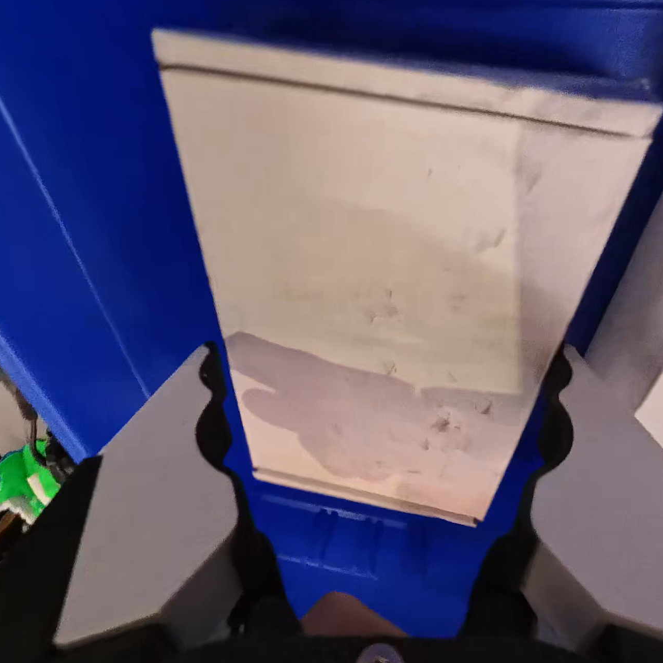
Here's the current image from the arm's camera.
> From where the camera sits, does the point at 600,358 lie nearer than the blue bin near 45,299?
No.
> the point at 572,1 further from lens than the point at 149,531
Yes.
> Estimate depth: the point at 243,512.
2.9 in.
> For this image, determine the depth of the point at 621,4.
4.2 in.
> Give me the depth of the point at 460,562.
6.7 in.
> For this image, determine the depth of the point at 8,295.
4.0 in.
